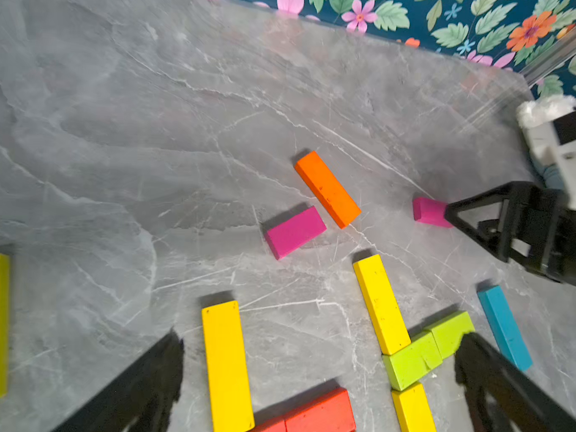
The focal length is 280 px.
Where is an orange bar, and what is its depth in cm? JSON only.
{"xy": [316, 175], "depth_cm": 33.0}
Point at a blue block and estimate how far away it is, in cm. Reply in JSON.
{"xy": [493, 299], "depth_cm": 35.6}
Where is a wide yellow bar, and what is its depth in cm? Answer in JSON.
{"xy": [369, 270], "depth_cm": 30.8}
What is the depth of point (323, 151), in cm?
36.3
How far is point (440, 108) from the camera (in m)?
0.490
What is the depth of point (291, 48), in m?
0.410
